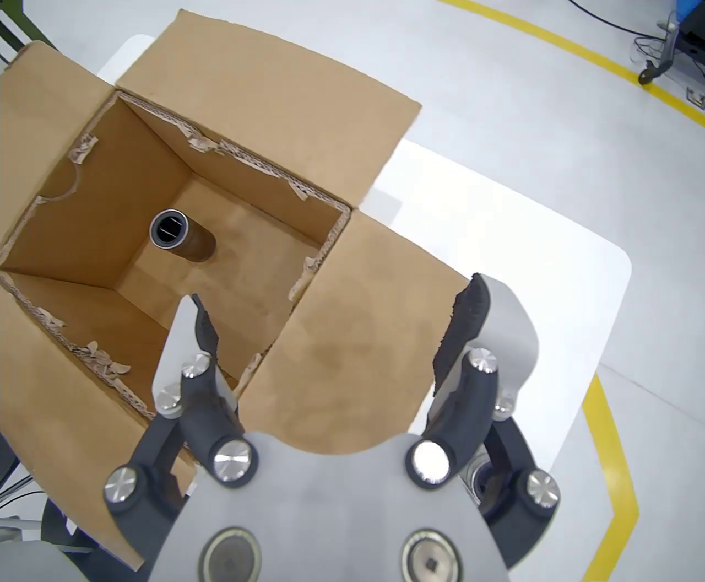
Teleop here, how wide is the metal cylinder at (174,233) so I can set the jaws? Roughly is fine. Write numbers in words.
Answer:
Five centimetres
Please tell me whether the box at (238,128) or the metal cylinder at (174,233) is farther from the camera.
Answer:
The metal cylinder
Please compute the straight-line distance between the box at (238,128) and the metal cylinder at (174,233). Roughly is fine. Write numbers in words.
Answer:
Nineteen centimetres
